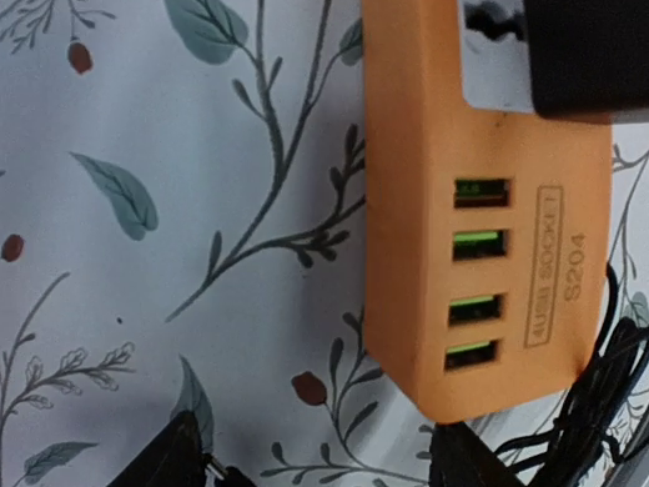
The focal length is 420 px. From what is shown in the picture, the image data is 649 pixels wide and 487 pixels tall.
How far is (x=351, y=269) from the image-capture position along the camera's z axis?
0.10 meters

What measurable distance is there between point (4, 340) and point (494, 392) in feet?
0.40

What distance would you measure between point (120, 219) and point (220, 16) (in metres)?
0.05

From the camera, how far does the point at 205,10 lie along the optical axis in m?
0.09

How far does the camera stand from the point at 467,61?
66mm

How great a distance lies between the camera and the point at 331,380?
0.354ft

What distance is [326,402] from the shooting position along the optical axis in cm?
10.9

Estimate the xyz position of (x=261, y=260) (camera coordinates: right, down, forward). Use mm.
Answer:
(-15, 4, 99)

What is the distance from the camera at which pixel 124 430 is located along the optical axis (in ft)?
0.33

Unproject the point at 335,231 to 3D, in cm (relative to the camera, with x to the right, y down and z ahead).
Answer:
(0.3, -0.3, 10.1)

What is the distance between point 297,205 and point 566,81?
63mm

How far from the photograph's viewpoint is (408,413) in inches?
4.51

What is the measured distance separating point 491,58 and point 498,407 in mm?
70

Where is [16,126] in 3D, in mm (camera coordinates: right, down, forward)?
(-74, -27, 81)

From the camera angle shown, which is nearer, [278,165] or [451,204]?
[451,204]

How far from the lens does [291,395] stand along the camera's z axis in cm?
10.7

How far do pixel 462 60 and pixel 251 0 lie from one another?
5.2 cm

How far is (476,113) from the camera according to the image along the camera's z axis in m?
0.07

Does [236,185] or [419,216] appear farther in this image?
[236,185]

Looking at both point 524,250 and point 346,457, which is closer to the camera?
point 524,250

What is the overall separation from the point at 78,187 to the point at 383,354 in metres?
0.08
